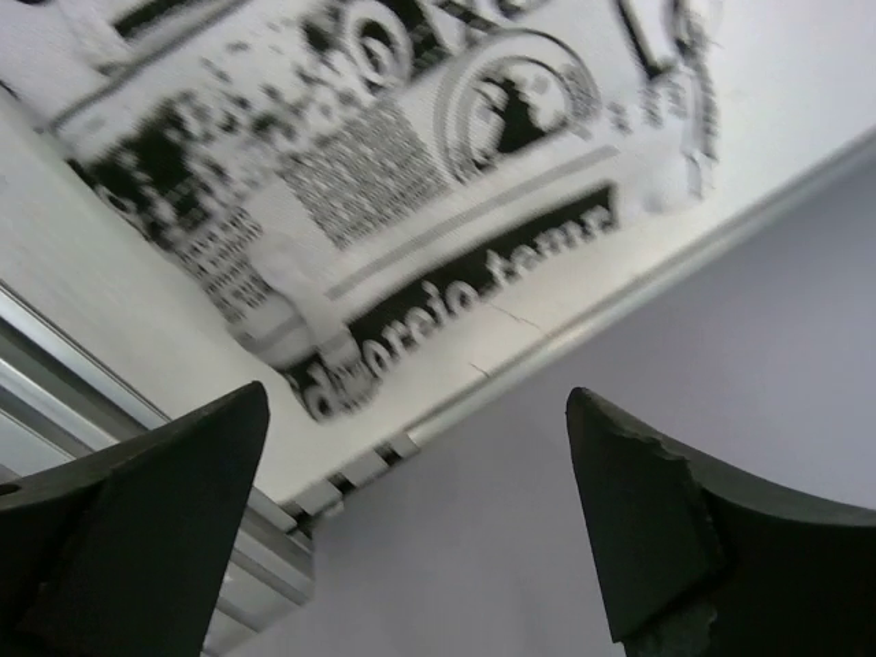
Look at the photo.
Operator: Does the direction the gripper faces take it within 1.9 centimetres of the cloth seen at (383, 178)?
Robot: no
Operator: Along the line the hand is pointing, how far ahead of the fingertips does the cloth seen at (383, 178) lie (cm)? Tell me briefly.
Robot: 6.1 centimetres along the approach axis.
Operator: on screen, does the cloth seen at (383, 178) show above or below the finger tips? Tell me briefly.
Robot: The cloth seen at (383, 178) appears above the finger tips in the image.
